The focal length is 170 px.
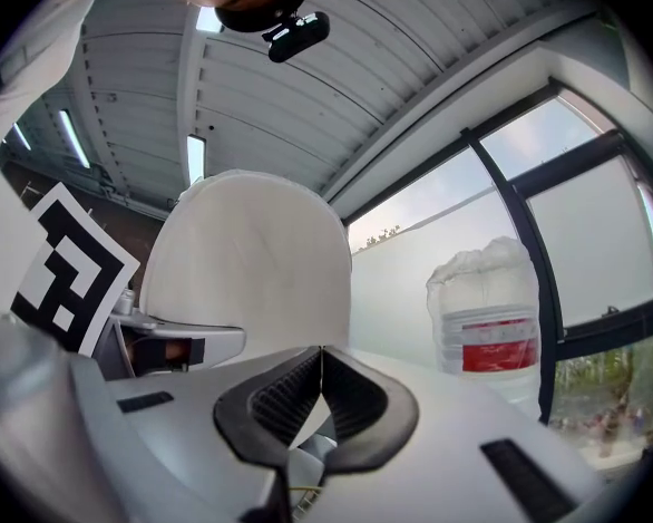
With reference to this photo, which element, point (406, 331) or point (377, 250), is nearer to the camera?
point (406, 331)

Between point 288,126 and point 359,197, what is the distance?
1.059 meters

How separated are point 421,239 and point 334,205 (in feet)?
3.716

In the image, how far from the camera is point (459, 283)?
12.39 inches

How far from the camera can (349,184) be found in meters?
1.726

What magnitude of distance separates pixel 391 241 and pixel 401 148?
80.9 cm

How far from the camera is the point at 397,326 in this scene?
1170 mm

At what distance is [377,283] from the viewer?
1475 mm

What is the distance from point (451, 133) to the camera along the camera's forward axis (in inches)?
38.35

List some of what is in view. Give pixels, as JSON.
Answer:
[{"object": "cushion", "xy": [250, 263]}]

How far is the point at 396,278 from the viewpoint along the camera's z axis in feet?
4.311

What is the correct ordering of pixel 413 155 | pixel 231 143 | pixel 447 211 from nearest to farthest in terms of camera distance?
1. pixel 447 211
2. pixel 413 155
3. pixel 231 143

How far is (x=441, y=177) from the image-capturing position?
1134 millimetres

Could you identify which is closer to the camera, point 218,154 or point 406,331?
point 406,331

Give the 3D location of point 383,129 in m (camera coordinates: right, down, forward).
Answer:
(0.504, -1.141, 1.219)

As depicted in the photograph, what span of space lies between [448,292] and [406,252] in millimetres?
1030

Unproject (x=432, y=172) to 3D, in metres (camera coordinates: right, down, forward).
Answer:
(0.912, -0.762, 1.222)

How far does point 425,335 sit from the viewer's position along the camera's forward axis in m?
0.967
